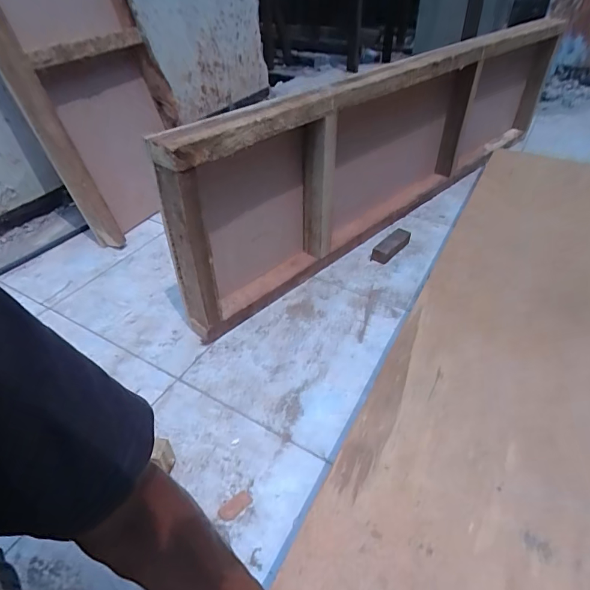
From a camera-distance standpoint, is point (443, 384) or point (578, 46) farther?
point (578, 46)

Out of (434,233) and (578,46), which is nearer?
(434,233)

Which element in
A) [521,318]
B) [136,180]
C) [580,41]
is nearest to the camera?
[521,318]

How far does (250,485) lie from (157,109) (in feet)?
3.754

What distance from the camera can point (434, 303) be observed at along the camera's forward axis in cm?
78.6

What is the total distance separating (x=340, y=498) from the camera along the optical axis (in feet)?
1.770

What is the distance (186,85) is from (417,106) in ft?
3.710

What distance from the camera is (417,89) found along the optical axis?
950 millimetres

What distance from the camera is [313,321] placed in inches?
35.05

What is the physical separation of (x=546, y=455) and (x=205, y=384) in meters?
0.561

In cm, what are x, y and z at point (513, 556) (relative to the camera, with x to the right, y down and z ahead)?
(25.7, 30.7, 47.9)

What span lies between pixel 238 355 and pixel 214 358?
48 millimetres

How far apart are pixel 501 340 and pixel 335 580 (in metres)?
0.479

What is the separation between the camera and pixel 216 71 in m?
1.877

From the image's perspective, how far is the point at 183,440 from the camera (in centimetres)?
68.7

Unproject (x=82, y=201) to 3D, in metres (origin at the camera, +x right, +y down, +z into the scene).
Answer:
(-0.547, -0.241, 1.047)

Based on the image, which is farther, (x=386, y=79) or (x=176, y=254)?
(x=386, y=79)

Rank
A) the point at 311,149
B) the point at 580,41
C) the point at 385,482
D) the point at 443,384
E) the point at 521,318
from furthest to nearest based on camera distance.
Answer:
the point at 580,41 → the point at 311,149 → the point at 521,318 → the point at 443,384 → the point at 385,482

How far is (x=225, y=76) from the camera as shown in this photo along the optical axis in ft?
6.172

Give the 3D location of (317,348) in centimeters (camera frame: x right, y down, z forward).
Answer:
(4.6, 10.9, 83.1)

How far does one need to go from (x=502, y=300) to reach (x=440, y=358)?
18.8 cm

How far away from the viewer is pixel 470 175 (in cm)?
142.3

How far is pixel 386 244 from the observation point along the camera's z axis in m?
1.029
